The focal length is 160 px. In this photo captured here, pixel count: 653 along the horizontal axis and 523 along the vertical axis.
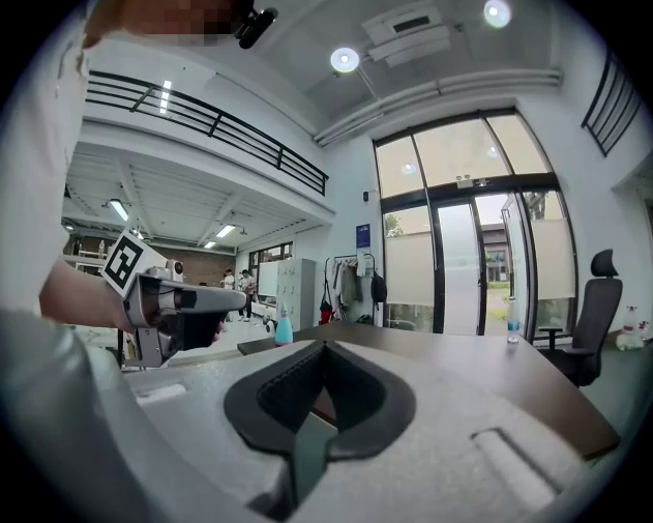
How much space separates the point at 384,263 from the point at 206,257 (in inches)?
242.54

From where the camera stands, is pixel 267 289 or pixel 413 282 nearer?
pixel 413 282

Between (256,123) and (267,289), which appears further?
(267,289)

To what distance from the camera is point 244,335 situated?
3.321m

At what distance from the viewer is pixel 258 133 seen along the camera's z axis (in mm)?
2162

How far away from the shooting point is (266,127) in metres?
2.378

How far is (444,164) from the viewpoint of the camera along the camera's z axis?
224.1cm

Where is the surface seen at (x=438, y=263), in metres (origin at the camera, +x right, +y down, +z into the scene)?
(1.840, 0.029, 2.266)

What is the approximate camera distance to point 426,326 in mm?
2297

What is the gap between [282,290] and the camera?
3588mm

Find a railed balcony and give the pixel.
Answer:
(202,126)

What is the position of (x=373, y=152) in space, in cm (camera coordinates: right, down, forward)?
(104.3, -244.7, 304.8)

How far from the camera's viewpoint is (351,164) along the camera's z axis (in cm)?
324.8

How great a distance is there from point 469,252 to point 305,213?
2.893 m

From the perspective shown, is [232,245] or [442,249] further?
[232,245]

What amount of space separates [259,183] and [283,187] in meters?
0.433

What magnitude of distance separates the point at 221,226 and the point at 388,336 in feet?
14.903

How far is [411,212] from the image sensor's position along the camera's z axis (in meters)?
2.644
